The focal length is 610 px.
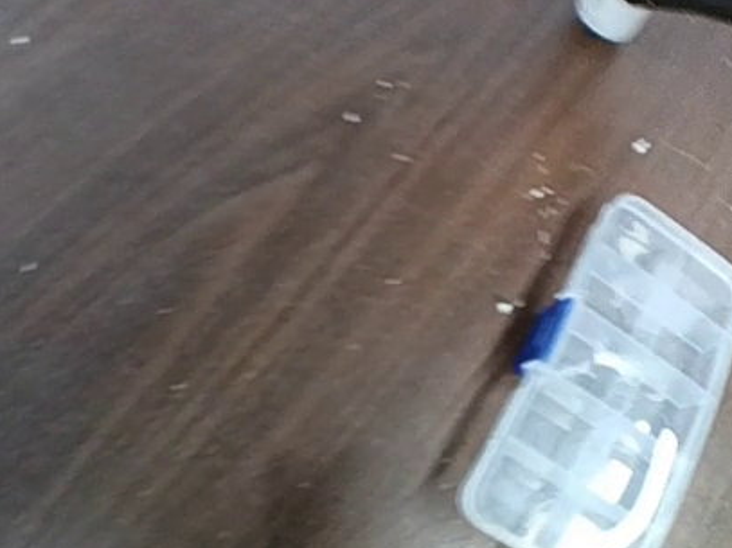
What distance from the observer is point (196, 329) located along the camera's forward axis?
0.189 meters

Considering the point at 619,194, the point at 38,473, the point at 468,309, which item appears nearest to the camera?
the point at 38,473

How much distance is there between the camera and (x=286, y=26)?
9.42 inches

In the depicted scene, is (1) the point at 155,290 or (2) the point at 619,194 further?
(2) the point at 619,194

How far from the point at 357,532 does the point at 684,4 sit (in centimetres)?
22.5

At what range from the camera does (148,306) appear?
19.0 centimetres

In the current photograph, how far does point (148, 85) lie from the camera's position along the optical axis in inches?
8.71

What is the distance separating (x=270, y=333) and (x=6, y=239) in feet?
0.341

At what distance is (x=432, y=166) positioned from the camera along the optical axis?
0.729 ft

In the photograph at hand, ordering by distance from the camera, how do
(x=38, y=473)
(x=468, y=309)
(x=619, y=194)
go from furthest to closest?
1. (x=619, y=194)
2. (x=468, y=309)
3. (x=38, y=473)

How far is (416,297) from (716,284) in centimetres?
11.2

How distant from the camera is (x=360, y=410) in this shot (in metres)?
0.187

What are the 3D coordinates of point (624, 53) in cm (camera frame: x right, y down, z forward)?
(12.5, -10.6, 26.1)

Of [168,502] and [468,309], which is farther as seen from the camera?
[468,309]

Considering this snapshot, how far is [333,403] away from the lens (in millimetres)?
187

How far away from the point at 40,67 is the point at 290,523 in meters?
0.206

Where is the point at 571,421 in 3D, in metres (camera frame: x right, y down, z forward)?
(0.064, 0.044, 0.175)

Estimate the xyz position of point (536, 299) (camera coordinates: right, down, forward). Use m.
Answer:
(0.060, 0.008, 0.208)

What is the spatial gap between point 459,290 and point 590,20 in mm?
151

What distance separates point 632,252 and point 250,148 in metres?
0.140

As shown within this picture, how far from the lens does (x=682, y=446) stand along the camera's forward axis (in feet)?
0.577

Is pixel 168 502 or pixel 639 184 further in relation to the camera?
pixel 639 184

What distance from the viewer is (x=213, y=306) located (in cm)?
19.3
